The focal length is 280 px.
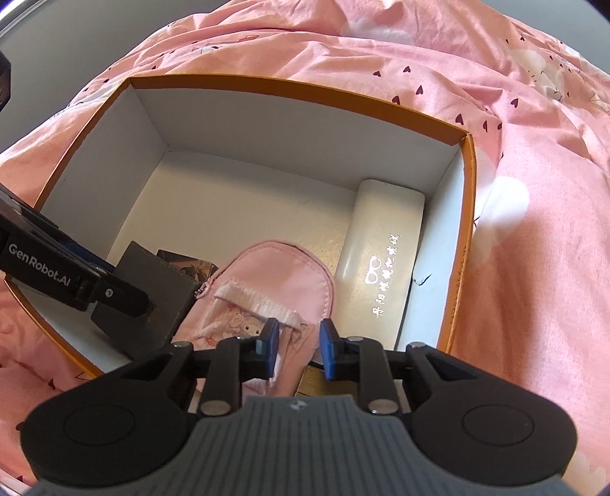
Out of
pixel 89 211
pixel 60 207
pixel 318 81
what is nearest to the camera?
pixel 60 207

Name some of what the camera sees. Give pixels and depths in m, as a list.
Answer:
- pink pouch (267,293): 0.179 m
- case (381,259): 0.212 m

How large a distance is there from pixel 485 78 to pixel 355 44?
0.22 m

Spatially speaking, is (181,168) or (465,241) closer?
(465,241)

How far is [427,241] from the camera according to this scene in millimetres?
203

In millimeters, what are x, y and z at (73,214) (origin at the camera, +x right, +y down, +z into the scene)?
(-204, -39, 194)

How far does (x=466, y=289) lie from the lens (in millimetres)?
203

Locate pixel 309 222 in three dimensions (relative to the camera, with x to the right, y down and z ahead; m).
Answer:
(0.007, -0.032, 0.257)

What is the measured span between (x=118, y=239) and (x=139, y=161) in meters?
0.09

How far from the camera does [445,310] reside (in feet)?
0.43

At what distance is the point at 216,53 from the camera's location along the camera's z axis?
0.30 metres

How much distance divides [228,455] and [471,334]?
0.649 ft

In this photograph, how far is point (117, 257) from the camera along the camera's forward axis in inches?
9.90

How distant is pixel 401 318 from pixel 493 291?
0.08m

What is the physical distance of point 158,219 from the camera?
265 millimetres

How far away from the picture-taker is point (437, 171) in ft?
0.64

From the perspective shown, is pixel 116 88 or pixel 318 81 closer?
pixel 116 88

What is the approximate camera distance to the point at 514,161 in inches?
7.93
